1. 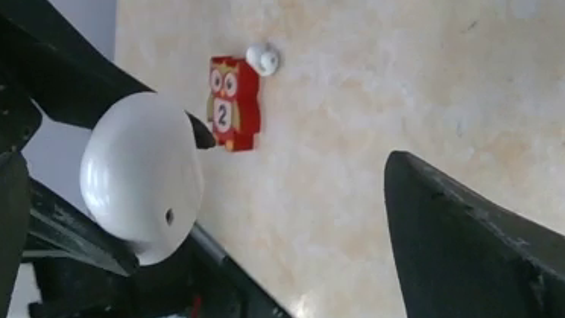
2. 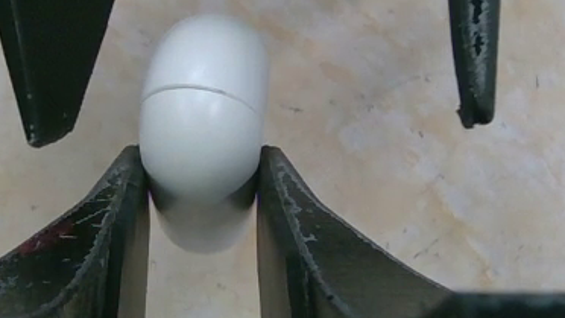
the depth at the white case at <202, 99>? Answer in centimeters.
The range from the camera to the white case at <202, 99> is 11.8 cm.
